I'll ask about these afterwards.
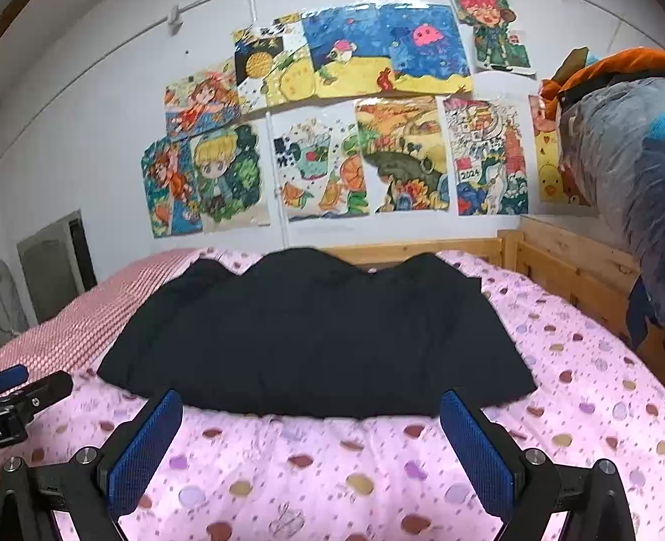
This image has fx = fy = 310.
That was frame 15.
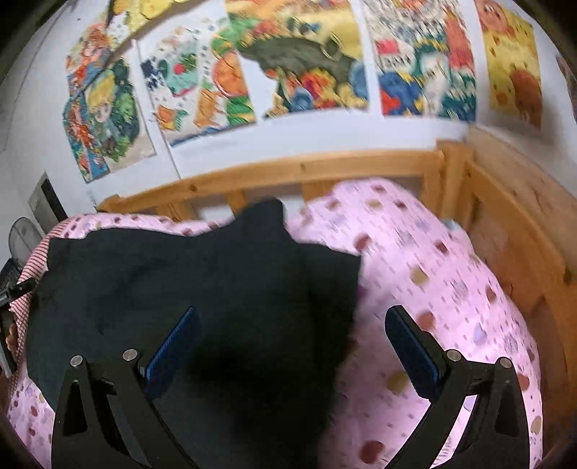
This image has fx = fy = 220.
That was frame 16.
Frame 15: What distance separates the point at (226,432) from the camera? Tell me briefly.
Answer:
Maybe 25.0 cm.
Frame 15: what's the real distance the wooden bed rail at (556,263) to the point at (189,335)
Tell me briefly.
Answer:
Looks like 76.3 cm.
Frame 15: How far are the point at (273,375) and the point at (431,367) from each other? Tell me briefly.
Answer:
roughly 15.8 cm
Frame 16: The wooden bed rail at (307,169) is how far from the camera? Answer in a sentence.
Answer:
I'd say 44.7 cm.
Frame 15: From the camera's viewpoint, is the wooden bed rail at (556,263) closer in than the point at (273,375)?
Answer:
no
